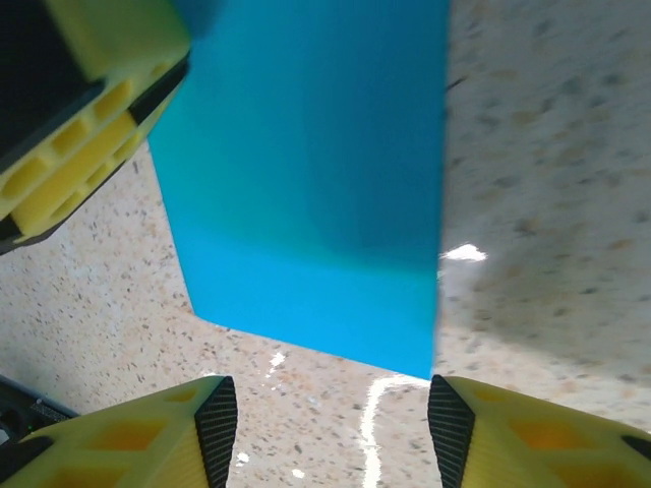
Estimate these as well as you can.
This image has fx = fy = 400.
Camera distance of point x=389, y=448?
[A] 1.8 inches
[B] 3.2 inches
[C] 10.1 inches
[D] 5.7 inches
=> [D] 5.7 inches
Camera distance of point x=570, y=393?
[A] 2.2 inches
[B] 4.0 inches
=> [B] 4.0 inches
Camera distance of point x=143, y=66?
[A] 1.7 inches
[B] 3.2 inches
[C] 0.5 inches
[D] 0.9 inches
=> [B] 3.2 inches
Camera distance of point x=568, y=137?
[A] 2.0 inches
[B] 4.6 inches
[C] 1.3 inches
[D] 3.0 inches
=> [D] 3.0 inches
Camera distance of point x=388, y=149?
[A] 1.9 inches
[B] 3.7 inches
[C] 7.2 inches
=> [B] 3.7 inches
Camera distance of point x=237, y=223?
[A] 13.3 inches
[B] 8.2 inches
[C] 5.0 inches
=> [C] 5.0 inches
